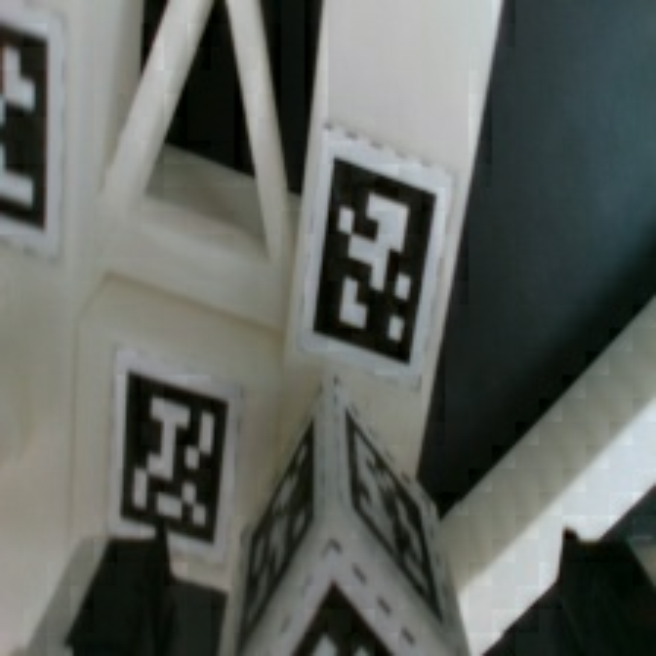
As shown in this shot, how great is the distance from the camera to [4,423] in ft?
0.283

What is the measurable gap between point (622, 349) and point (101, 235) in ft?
0.659

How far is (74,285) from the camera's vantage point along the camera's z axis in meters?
0.089

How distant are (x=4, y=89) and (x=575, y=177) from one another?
0.621 ft

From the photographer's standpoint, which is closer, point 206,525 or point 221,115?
point 206,525

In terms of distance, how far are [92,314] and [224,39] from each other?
0.102 m

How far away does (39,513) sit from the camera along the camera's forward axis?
9.7 cm

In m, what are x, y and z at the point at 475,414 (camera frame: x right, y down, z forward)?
(0.064, 0.023, 0.208)

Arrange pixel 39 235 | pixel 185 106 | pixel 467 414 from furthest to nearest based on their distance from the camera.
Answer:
pixel 467 414, pixel 185 106, pixel 39 235

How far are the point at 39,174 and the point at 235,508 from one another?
52 mm

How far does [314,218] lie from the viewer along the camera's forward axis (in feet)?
0.288

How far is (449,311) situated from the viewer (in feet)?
0.647

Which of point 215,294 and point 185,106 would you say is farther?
point 185,106

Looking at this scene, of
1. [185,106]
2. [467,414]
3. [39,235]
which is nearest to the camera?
[39,235]

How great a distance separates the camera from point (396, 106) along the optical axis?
8.4cm

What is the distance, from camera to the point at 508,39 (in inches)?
6.95

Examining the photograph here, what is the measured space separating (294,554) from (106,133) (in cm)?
6.1

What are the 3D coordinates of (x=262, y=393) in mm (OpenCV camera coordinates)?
(-15, 8, 95)

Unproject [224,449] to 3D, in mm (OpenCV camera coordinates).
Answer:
(-23, 15, 97)

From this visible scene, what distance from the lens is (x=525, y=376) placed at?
205mm

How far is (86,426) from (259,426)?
0.035 meters

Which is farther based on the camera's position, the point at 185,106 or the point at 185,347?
the point at 185,106

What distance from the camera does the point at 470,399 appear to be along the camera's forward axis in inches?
8.11
